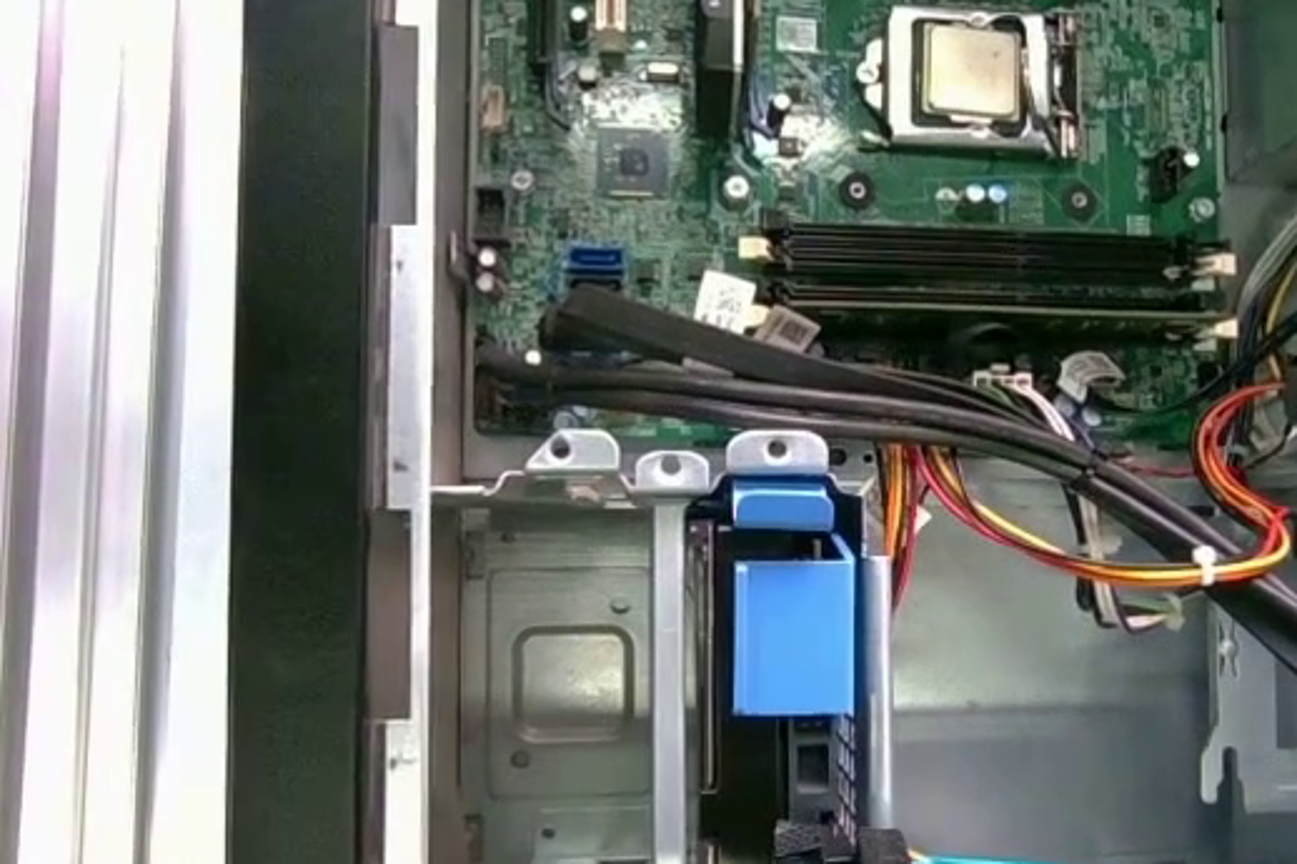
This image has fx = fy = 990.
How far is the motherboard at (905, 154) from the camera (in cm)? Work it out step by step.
Physical size ≈ 24.5 cm
Edge pixels: (474, 154), (1215, 154)
Apparent size = 1215 - 474 = 741 px
Depth = focal length · physical size / apparent size = 990 · 24.5 / 741 = 32.7 cm
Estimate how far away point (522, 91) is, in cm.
30.7
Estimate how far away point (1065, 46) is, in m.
0.328
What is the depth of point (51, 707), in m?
0.300
